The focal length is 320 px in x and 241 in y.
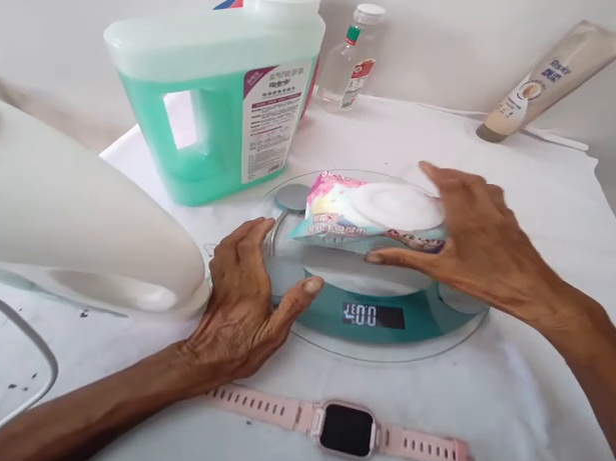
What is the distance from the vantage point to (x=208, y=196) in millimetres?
374

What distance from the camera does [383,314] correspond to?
342 millimetres

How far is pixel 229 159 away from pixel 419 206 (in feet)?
0.645

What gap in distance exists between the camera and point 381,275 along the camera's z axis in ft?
1.265

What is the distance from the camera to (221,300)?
0.283 metres

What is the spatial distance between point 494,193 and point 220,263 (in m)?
0.259

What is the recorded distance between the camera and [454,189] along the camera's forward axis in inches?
10.73

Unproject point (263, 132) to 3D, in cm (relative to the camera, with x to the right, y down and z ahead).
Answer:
(-4.4, -12.7, 29.3)

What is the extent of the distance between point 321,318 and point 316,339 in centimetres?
2.4

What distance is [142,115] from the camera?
226 mm

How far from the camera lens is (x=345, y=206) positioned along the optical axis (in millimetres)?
294

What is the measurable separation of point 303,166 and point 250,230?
0.202 metres

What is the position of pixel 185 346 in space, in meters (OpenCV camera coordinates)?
(-0.097, 0.116, 0.276)

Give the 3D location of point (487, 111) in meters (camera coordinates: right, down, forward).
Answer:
(0.323, -0.283, 0.547)

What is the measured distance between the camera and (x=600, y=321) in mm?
237

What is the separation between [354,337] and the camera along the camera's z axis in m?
0.335

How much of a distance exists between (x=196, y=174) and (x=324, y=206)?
142mm

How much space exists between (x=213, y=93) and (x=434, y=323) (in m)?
0.347
